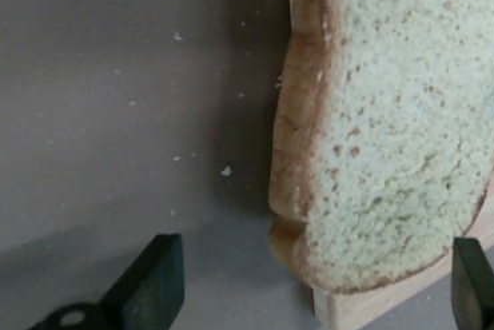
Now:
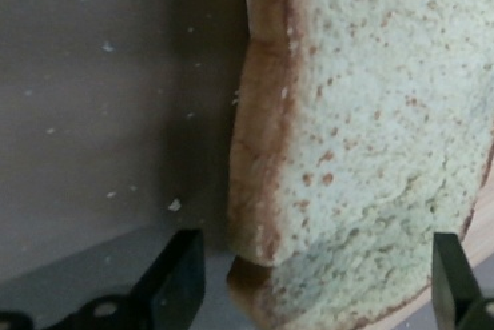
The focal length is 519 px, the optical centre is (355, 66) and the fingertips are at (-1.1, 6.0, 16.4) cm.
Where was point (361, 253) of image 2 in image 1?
[383, 219]
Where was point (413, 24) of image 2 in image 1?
[430, 21]
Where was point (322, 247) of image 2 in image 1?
[349, 210]
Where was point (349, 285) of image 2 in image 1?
[372, 246]
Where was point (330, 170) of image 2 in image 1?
[357, 144]
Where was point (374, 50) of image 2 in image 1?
[396, 42]
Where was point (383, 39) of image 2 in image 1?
[404, 33]
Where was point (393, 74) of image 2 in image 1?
[412, 64]
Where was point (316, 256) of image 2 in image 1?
[343, 217]
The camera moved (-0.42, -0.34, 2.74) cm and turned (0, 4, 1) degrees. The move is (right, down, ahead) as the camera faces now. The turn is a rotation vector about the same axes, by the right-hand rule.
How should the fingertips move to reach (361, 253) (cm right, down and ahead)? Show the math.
Match in image 1: (383, 219)
Lens distortion: small
Without the rotation = (383, 219) rotated by (0, -4, -1) degrees = (349, 219)
Disparity in y = 219 - 253 = -34 px
Pixels from centre = 219 - 66 = 153 px
Depth = (focal length * move down - pixels from centre * move ahead) / disparity = (519 * (-0.34) - 153 * 2.74) / (-34) = (-176.46 - 419.22) / (-34) = -595.68 / (-34) = 17.5 cm
Right of the camera = (x - centre x) * depth / focal length = (361 - 355) * 17.5 / 519 = 0.2 cm
Down from the camera = (y - centre y) * depth / focal length = (253 - 66) * 17.5 / 519 = 6.3 cm
Offset = (right, down, depth) - fingertips = (0.2, 6.3, 17.5) - (-1.1, 6.0, 16.4) = (1.3, 0.3, 1.1) cm
Between the fingers? maybe
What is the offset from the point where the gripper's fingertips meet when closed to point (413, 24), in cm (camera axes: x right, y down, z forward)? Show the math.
Match in image 1: (430, 21)
Lens distortion: small
Without the rotation = (430, 21) rotated by (0, -4, -1) degrees = (393, 20)
Disparity in x = 393 - 413 = -20 px
Pixels from centre = 393 - 355 = 38 px
Depth = (focal length * move right - pixels from centre * move ahead) / disparity = (519 * (-0.42) - 38 * 2.74) / (-20) = (-217.98 - 104.12) / (-20) = -322.1 / (-20) = 16.1 cm
Right of the camera = (x - centre x) * depth / focal length = (413 - 355) * 16.1 / 519 = 1.8 cm
Down from the camera = (y - centre y) * depth / focal length = (24 - 66) * 16.1 / 519 = -1.3 cm
Offset = (right, down, depth) - fingertips = (1.8, -1.3, 16.1) - (-1.1, 6.0, 16.4) = (2.9, -7.3, -0.3) cm
Between the fingers? no
